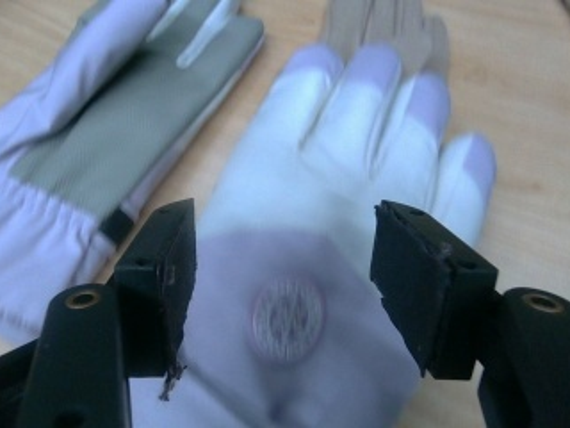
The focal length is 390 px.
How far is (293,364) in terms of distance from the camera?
0.13 metres

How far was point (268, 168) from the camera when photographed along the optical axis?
0.509 ft

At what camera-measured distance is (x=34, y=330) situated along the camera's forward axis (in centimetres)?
14.4

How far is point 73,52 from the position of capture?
0.588 feet

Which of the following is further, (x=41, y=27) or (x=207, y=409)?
(x=41, y=27)

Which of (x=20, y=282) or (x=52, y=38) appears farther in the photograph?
(x=52, y=38)

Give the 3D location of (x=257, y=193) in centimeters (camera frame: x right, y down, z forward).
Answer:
(-1.1, -0.8, 15.1)

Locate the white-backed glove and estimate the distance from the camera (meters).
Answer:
[342,179], 0.151 meters

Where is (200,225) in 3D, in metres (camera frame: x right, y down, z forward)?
(-0.035, 0.005, 0.156)

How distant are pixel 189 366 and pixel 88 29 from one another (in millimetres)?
165

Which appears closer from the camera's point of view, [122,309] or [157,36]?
[122,309]

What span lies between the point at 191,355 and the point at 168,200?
9.6 cm

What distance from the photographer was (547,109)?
0.23 metres

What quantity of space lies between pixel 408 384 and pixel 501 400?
0.08m

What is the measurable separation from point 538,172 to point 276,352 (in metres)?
0.17

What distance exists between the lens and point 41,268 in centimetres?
15.6

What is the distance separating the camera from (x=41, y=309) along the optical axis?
0.485 feet

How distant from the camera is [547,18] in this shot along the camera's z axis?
25.3cm

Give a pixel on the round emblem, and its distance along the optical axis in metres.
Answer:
[289,320], 0.133 metres
